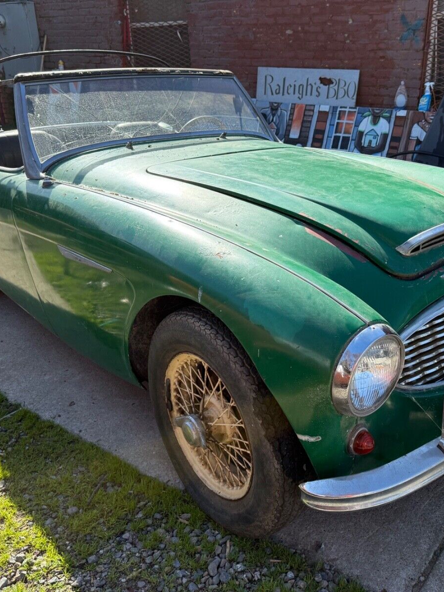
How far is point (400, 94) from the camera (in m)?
6.93
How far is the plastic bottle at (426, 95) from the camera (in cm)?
671.5
